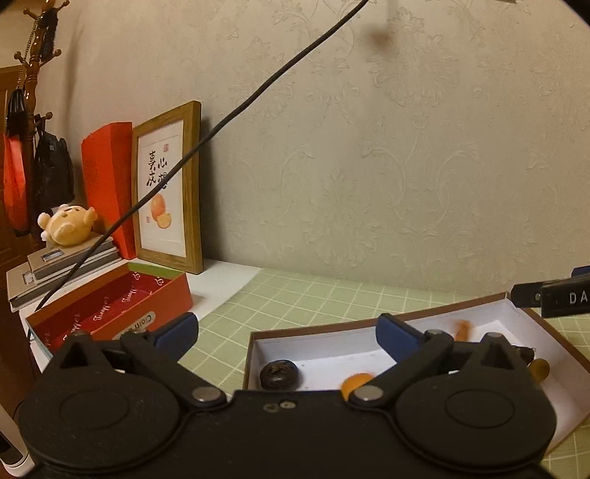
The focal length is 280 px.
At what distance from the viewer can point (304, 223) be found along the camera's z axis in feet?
1.602

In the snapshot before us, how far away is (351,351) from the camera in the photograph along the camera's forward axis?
285mm

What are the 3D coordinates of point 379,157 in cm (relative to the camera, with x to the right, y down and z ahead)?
(13.9, -14.3, 38.8)

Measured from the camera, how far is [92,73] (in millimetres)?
689

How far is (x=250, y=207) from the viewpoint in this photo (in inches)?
20.93

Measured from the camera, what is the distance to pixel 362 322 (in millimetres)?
277

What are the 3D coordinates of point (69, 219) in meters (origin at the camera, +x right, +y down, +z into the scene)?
(-0.603, -0.085, 0.572)

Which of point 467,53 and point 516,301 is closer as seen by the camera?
point 516,301

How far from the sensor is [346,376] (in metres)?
0.256

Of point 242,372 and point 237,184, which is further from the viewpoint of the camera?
point 237,184

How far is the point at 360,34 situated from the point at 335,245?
0.367 m

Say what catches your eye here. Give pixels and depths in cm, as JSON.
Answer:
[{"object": "dark wrinkled round fruit", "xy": [280, 373], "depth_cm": 24.7}]

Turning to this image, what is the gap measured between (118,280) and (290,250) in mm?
339

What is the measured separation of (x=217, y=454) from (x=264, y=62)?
531mm

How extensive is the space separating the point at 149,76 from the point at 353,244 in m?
0.664

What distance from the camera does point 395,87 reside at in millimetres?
335

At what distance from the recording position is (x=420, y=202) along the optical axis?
1.251 feet

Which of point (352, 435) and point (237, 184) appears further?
point (237, 184)
